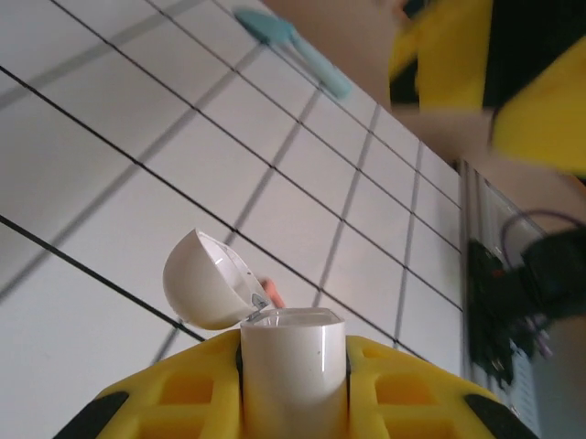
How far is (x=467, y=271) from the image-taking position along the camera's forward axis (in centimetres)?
51.0

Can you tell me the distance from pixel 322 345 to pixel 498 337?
1.608 feet

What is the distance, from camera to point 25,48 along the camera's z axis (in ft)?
0.985

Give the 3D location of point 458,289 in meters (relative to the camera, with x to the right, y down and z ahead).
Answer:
(0.221, 0.090, 0.477)

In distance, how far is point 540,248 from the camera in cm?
41.3

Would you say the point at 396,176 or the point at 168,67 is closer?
the point at 168,67

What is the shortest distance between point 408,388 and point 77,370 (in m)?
0.219

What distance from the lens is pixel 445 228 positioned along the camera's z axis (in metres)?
0.534

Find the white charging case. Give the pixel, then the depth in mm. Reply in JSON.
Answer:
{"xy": [293, 375], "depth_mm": 64}

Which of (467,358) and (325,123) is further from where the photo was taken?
(325,123)

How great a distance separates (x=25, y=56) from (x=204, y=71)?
16.9 centimetres

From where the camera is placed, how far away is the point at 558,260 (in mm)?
393

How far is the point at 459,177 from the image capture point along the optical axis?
64.6 centimetres

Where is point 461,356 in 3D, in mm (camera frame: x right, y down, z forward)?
(197, 156, 417)

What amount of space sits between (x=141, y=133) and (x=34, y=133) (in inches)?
3.17

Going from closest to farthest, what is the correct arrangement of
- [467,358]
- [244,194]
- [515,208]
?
[244,194], [467,358], [515,208]

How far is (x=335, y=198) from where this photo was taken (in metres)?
0.427

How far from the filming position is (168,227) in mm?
294
